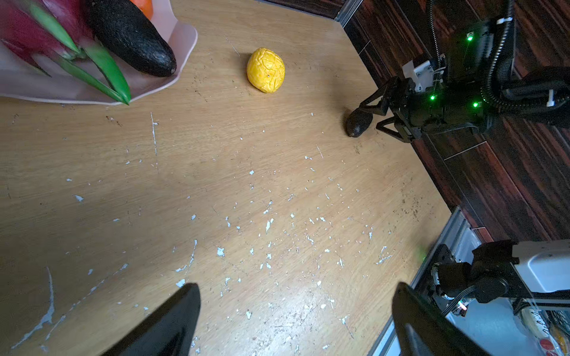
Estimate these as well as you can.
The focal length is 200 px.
If the end effector wanted to touch the yellow lemon at pixel (266, 66), how should it shift along each of its own axes?
Answer: 4.0 cm left / 9.6 cm up / 32.4 cm forward
alignment move for the dark avocado at pixel (119, 24)?
Answer: 16.0 cm left / 12.5 cm up
Estimate how much forward motion is left before the fingertips draw even with the dark avocado at pixel (119, 24).
Answer: 16.7 cm
